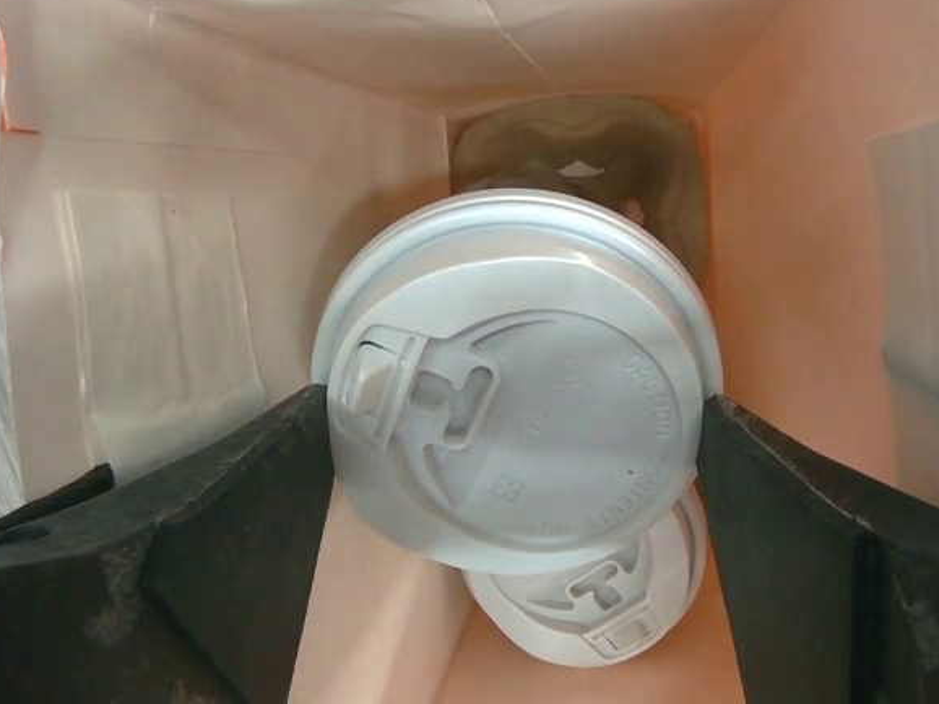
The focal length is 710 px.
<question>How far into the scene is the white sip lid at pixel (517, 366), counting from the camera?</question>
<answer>Depth: 13.7 cm.</answer>
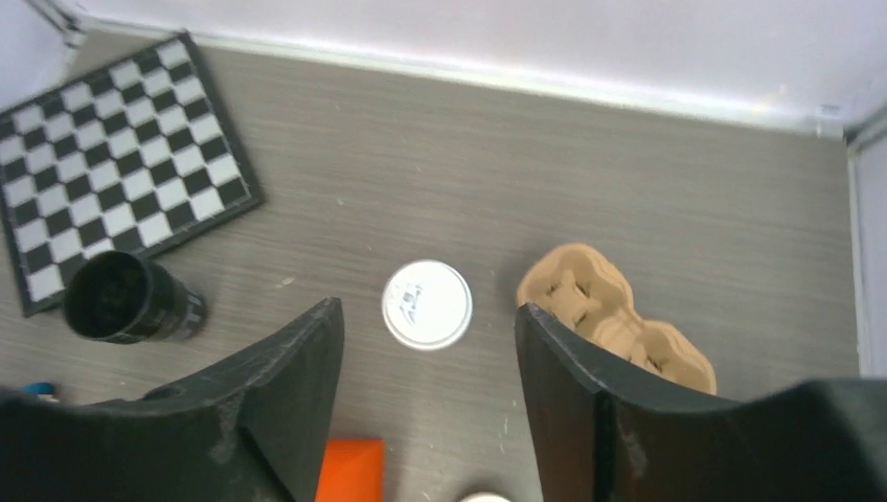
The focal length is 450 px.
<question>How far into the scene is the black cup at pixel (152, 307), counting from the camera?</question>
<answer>Depth: 43.4 cm.</answer>
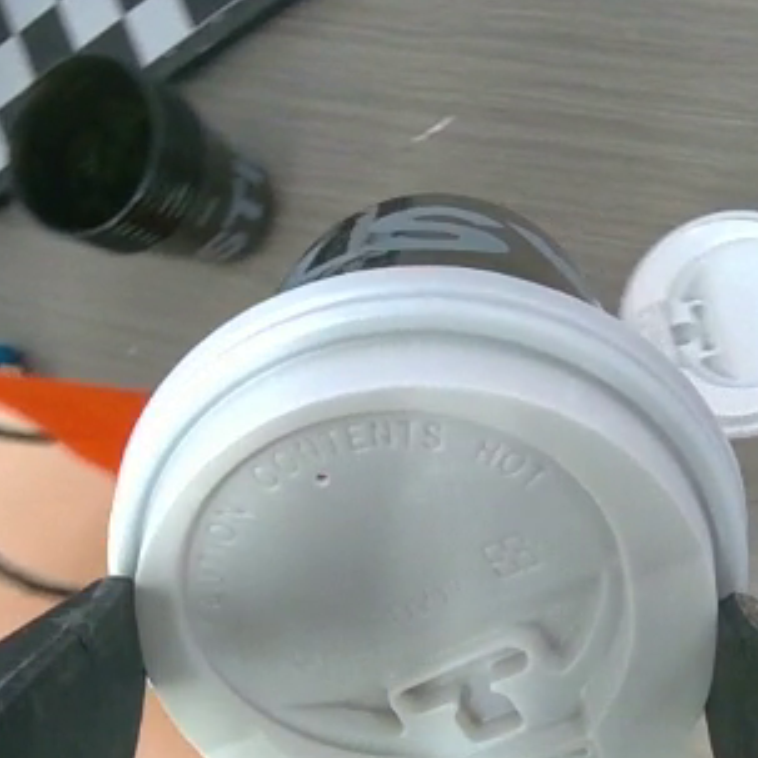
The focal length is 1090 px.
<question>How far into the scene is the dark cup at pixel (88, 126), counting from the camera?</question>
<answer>Depth: 54.8 cm.</answer>
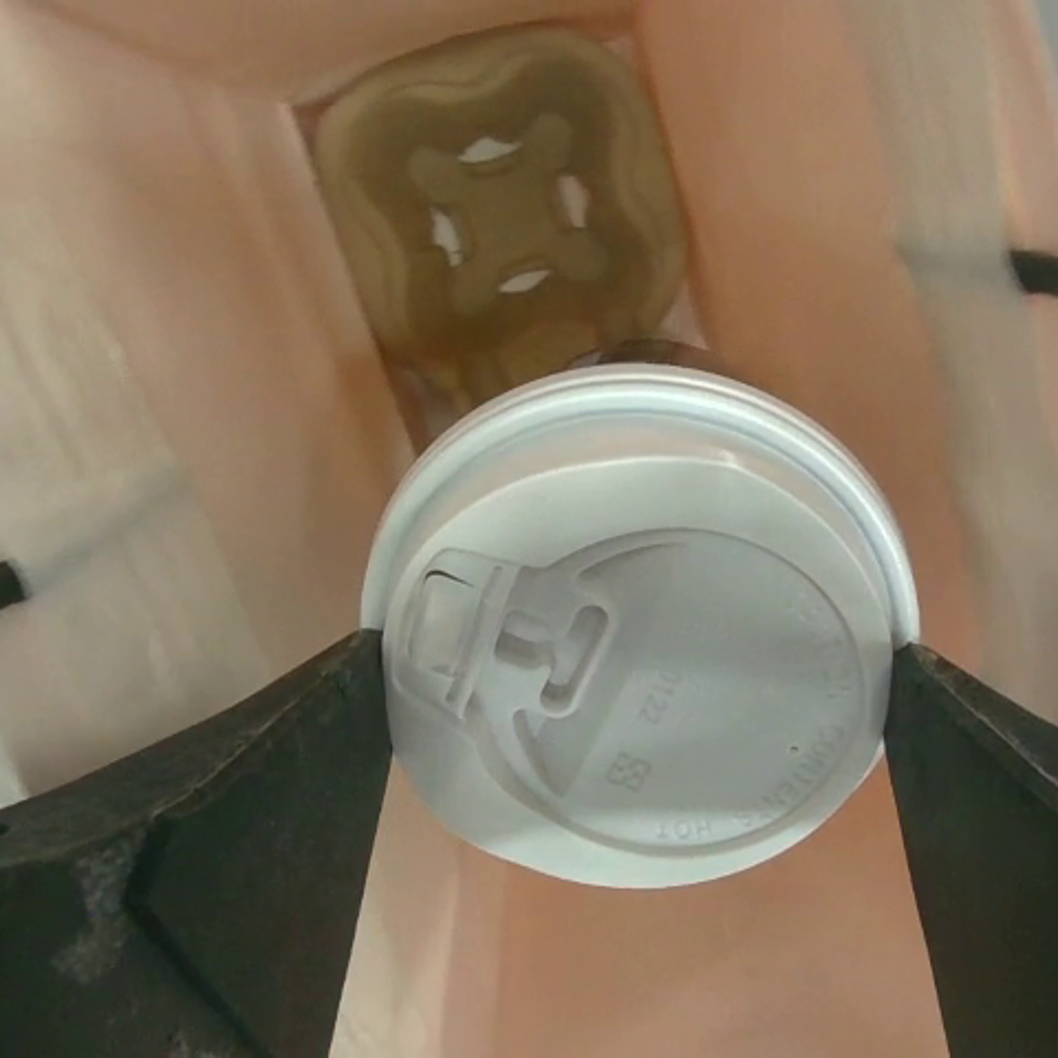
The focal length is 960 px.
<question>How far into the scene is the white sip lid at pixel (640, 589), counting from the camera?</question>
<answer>Depth: 13.6 cm.</answer>
